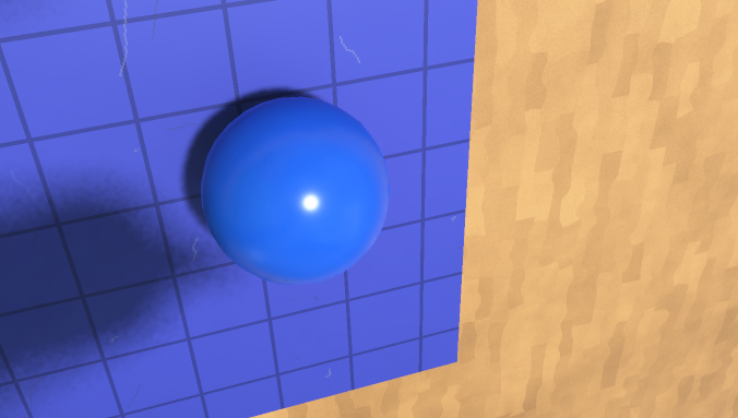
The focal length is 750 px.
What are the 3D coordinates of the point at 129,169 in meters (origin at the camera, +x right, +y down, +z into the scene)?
(-0.090, -0.015, 0.279)

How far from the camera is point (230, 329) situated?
1.114ft

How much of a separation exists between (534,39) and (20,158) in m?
0.20

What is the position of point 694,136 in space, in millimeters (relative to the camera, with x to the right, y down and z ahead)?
(156, -35, 367)

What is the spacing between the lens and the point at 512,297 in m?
0.39

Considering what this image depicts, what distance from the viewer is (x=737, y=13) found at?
0.33 m

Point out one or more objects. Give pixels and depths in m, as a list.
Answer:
- ball (295, 190): 0.234 m

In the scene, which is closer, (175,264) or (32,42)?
(32,42)

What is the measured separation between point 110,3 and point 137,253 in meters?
0.10

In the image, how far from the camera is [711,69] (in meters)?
0.35

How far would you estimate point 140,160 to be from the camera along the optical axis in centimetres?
27.8

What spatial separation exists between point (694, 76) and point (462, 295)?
14.7 centimetres

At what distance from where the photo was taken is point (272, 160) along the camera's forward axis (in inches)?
9.27

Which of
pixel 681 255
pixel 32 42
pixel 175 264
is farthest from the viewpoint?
pixel 681 255

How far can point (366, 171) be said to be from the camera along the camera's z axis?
24.7 cm

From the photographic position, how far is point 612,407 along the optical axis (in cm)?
47.9

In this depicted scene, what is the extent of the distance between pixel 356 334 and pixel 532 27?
0.17 metres
